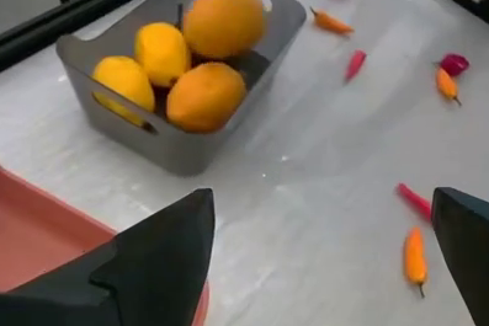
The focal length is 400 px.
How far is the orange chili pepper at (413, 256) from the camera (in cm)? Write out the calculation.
Physical size ≈ 5.1 cm
Edge pixels: (410, 231), (419, 289)
Apparent size = √((419 − 410)² + (289 − 231)²) = 59 px
Depth = focal length × physical size / apparent size = 400 × 5.1 / 59 = 34.6 cm
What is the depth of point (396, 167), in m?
0.418
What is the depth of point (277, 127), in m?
0.404
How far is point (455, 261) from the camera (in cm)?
9.4
